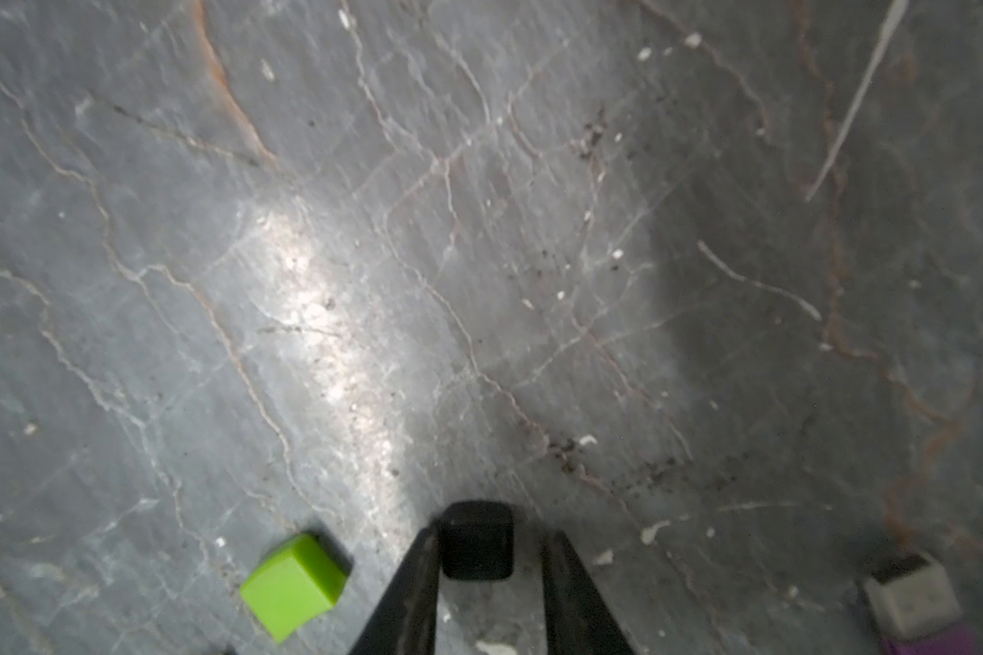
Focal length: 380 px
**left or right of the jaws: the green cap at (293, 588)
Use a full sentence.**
The green cap at (293, 588) is positioned to the gripper's left.

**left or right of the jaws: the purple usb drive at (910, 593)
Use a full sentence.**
The purple usb drive at (910, 593) is positioned to the gripper's right.

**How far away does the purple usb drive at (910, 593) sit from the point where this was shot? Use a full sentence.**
Relative to the camera, the purple usb drive at (910, 593) sits at a depth of 9.1 centimetres.

